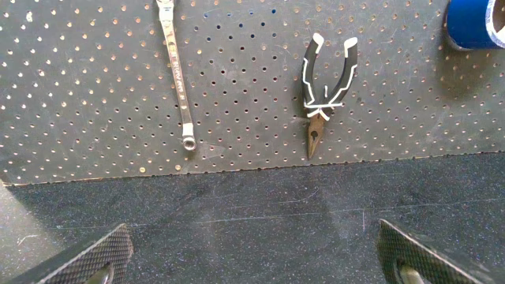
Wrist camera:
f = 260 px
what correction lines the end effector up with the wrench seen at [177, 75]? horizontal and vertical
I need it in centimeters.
Left: 9.9 cm, then up: 0.9 cm.

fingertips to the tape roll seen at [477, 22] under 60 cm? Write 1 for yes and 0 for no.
1

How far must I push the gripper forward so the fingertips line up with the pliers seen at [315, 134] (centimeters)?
25.3 cm.

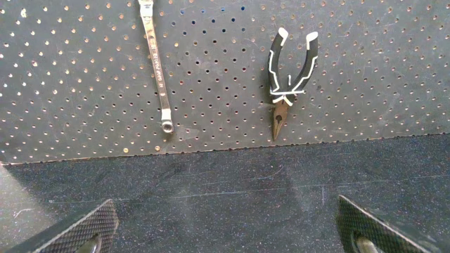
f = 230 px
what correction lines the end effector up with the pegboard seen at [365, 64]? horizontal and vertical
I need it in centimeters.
Right: 19.3 cm, then up: 0.9 cm.

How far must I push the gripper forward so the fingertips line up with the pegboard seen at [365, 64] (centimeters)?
27.6 cm.

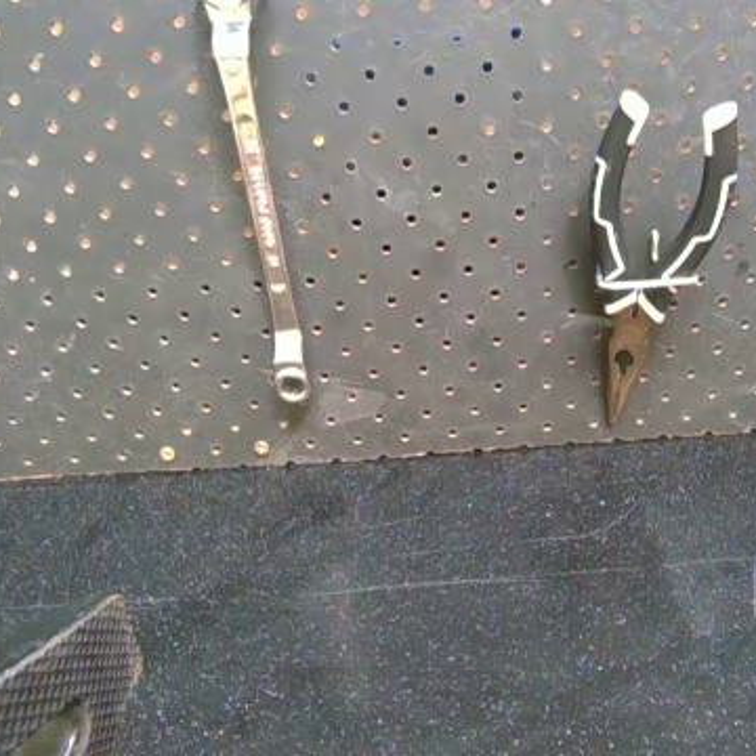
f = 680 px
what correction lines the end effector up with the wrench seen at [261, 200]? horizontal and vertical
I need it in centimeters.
Left: 9.9 cm, then up: 0.9 cm.

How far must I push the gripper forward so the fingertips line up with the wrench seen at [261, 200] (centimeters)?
23.6 cm.

